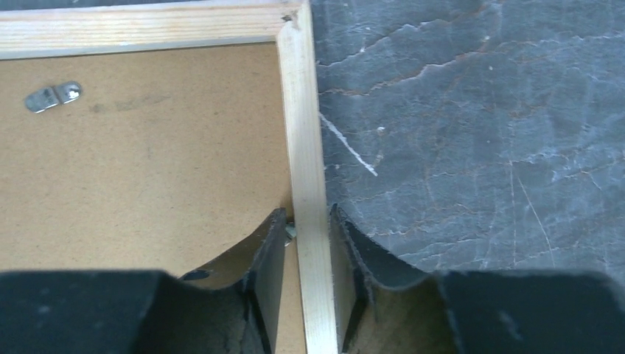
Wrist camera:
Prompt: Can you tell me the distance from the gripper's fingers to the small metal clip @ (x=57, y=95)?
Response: Roughly 12.3 cm

